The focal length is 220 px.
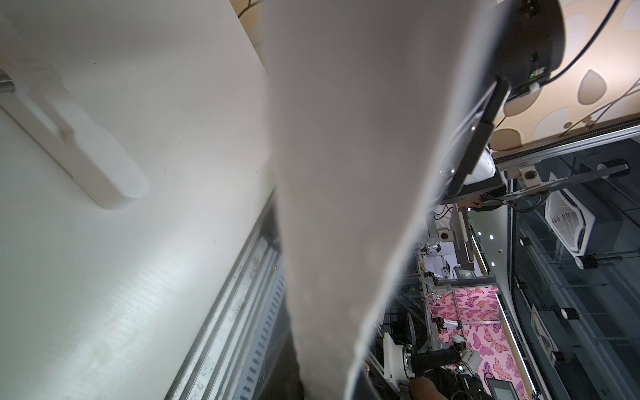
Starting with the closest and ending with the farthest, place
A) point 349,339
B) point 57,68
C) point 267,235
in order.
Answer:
point 349,339
point 57,68
point 267,235

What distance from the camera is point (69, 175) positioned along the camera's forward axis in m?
0.214

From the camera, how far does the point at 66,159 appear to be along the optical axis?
0.204m

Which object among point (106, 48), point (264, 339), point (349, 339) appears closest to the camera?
point (349, 339)

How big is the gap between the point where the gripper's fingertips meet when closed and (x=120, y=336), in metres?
0.248

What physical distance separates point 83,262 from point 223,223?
16.7cm

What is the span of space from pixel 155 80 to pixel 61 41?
8.9 centimetres

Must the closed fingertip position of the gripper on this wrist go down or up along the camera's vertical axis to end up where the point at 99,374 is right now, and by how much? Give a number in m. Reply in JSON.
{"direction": "down", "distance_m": 0.100}

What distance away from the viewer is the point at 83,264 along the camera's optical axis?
20.9 cm

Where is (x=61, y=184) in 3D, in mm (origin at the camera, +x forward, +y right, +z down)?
(208, -241, -13)

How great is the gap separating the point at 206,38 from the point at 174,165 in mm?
262

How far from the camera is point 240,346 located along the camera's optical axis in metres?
0.337

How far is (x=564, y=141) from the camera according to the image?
60.0 centimetres

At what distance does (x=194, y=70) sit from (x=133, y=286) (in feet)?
1.056

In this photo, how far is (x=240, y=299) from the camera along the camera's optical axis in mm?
358

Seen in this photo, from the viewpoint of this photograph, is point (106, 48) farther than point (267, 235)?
No

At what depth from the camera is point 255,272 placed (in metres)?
0.399

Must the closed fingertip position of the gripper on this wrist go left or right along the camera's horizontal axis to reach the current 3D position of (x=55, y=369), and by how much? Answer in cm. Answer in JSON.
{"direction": "left", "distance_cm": 21.7}

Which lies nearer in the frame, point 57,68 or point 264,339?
point 57,68

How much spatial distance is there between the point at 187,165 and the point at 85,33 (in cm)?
16.4

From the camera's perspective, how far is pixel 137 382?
22.6 centimetres

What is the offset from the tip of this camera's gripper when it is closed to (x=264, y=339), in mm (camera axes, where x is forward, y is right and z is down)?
(284, -94, 173)

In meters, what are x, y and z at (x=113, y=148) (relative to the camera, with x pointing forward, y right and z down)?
(0.214, -0.198, -0.045)

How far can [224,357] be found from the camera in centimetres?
31.1

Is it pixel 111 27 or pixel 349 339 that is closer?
pixel 349 339

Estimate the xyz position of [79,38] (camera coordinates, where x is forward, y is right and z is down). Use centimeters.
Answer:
(24.4, -26.3, -16.5)

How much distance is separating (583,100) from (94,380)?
1007mm
